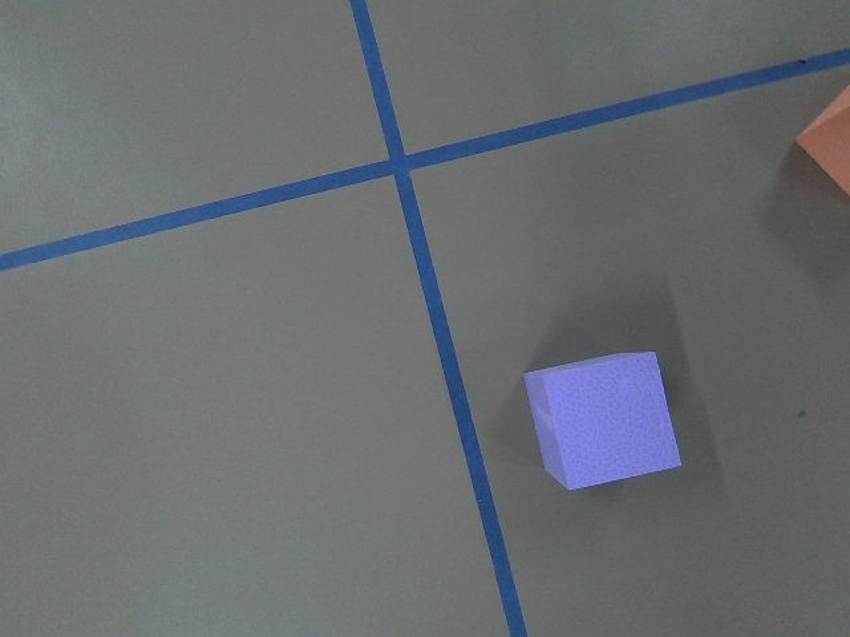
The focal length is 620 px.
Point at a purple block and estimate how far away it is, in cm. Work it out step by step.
Pixel: (603, 425)
Edge pixels: (589, 360), (615, 479)
Span in pixels = √((615 - 589)² + (479 - 360)²) = 122 px
Physical span ≈ 6.2 cm
Distance from the camera = focal length × physical span / span in pixels = 620 × 6.2 / 122 = 31.5 cm
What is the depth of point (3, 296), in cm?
38.4
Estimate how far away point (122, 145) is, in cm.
38.9
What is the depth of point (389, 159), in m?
0.390
